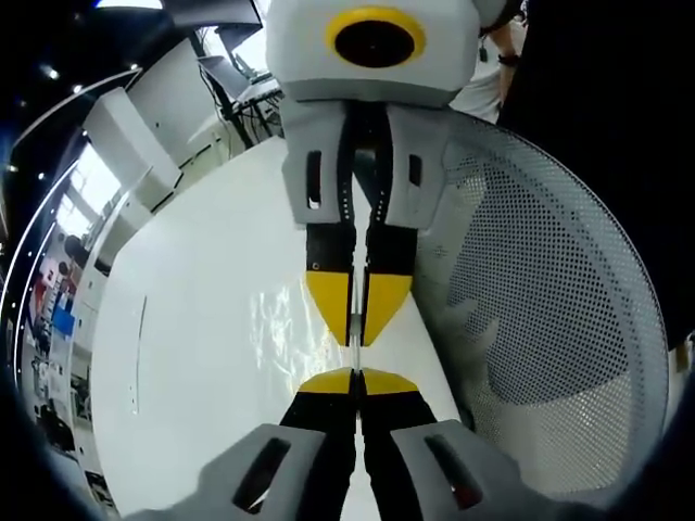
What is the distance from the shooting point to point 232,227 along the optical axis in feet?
1.352

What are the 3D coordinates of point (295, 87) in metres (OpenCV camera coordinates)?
(-0.022, -0.065, 0.066)

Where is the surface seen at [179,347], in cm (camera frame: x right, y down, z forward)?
(-30.1, 14.8, 29.0)

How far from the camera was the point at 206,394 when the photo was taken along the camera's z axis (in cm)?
23.5

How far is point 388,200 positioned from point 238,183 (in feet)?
1.800

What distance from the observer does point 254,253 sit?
13.84 inches

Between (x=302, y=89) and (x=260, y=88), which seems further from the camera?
(x=260, y=88)

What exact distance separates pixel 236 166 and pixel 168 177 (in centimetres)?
377.4

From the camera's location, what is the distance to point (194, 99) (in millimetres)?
2596

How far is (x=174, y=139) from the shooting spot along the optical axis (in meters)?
2.932

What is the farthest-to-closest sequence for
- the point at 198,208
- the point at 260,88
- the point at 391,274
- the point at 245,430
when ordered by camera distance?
the point at 260,88 → the point at 198,208 → the point at 245,430 → the point at 391,274

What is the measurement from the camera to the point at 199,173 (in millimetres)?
2860

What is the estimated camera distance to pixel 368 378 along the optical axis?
0.096 metres

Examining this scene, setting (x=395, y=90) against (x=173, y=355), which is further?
(x=173, y=355)

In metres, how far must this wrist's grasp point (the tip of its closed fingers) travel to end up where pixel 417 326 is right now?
0.124

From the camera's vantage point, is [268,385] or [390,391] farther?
[268,385]

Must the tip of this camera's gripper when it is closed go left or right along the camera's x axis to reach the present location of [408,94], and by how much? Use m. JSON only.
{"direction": "right", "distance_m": 0.023}

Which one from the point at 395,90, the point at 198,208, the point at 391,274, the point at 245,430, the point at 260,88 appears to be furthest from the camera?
the point at 260,88

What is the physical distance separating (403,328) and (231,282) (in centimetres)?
27.0

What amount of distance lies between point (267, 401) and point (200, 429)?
5.66 inches

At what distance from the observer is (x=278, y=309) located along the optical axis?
0.924ft

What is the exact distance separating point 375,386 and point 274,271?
0.264 metres

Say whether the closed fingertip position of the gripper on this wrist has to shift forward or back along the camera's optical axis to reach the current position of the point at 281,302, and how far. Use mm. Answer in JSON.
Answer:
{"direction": "forward", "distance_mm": 162}

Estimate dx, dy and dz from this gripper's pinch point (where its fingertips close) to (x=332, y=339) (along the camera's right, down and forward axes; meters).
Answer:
(-0.022, 0.035, 0.119)

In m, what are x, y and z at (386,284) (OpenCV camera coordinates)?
(0.015, 0.011, 0.112)

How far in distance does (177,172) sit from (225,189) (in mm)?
4079

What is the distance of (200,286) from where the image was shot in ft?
1.152
